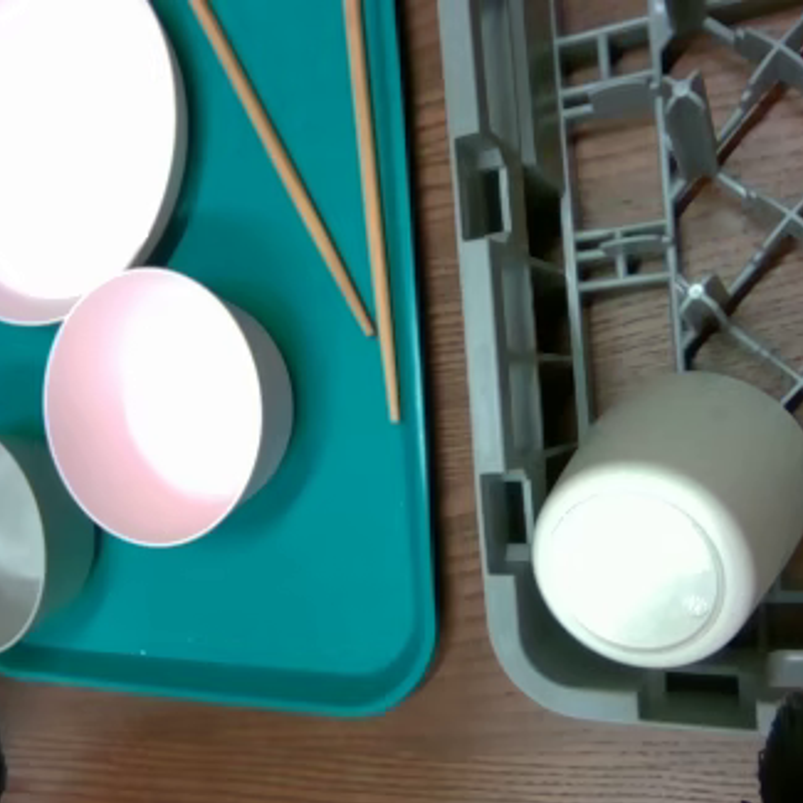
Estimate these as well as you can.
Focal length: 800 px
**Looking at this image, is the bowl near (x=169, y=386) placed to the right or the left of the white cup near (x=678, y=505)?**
left

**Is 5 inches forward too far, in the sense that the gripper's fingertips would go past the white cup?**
yep

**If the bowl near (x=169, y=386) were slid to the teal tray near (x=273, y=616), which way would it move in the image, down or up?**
down

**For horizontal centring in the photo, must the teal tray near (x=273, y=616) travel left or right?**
right

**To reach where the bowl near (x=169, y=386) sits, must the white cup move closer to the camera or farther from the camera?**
farther

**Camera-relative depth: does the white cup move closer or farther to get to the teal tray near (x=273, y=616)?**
farther

